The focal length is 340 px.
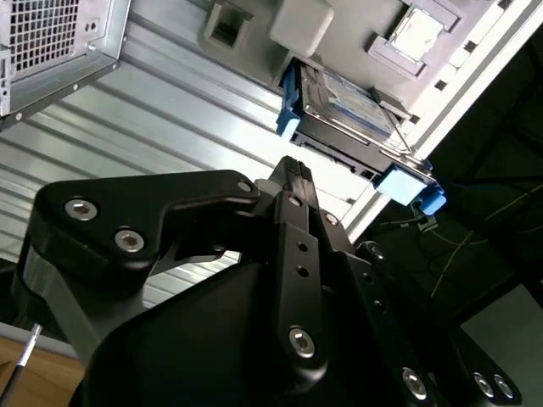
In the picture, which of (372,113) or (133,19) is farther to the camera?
(133,19)

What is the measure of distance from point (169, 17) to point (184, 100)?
7.9 centimetres

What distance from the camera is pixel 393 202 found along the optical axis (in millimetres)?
1371

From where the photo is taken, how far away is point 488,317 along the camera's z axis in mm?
1609

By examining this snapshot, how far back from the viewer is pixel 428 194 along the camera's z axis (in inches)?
8.65

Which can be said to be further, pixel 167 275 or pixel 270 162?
pixel 167 275

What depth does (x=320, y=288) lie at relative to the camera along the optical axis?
0.083 metres

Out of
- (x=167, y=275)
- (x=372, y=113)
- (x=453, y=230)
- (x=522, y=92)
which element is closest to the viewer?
(x=372, y=113)

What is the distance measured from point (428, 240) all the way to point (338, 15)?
4.516ft

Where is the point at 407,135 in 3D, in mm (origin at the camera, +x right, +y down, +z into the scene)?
(149, -73, 363)

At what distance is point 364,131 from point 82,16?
0.234 metres

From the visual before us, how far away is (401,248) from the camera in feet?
4.939

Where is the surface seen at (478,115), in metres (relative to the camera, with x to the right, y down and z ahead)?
(0.719, -0.299, 1.150)

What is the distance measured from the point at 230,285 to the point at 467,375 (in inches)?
2.43

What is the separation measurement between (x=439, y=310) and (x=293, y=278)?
5.4 centimetres

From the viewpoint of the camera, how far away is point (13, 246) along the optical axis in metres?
0.491

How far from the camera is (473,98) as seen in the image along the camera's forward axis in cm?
33.7

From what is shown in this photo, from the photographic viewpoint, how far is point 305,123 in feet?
0.654

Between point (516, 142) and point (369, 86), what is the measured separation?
1167 millimetres

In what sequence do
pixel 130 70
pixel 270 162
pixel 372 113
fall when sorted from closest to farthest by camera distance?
pixel 372 113
pixel 130 70
pixel 270 162

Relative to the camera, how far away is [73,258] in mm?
68

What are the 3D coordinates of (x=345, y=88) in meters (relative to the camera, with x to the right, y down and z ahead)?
(0.065, -0.097, 0.287)

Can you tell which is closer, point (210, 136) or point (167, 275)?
point (210, 136)
